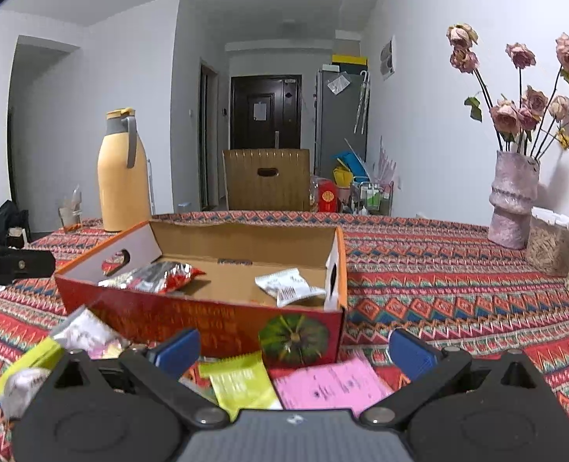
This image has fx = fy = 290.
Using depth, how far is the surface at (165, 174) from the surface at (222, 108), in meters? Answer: 2.10 m
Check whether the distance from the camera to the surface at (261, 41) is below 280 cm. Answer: Nope
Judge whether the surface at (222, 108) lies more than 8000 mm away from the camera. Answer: Nope
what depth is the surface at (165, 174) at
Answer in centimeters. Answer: 275 cm
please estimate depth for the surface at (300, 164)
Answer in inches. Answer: 51 in
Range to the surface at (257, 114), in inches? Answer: 183 in
